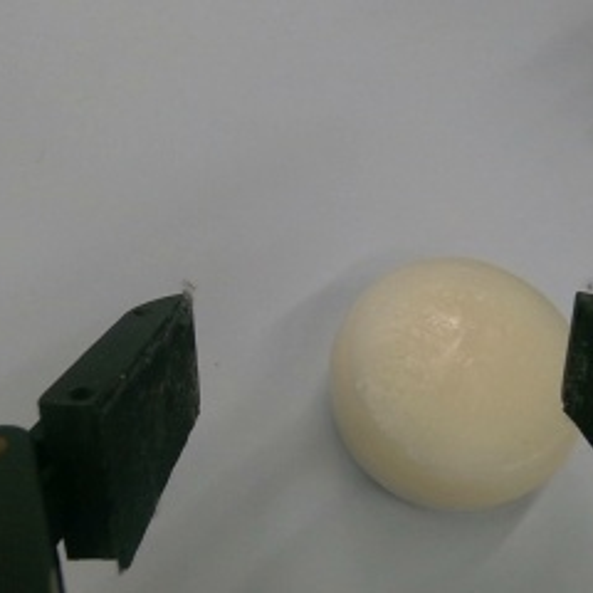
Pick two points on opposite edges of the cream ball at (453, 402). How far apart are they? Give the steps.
Real size ~ 6.3 cm
Edge pixels: (453, 260), (453, 507)
Size in the image = 507 - 260 = 247 px
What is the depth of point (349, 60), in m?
0.247
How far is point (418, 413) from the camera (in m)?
0.125
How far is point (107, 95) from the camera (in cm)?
22.3
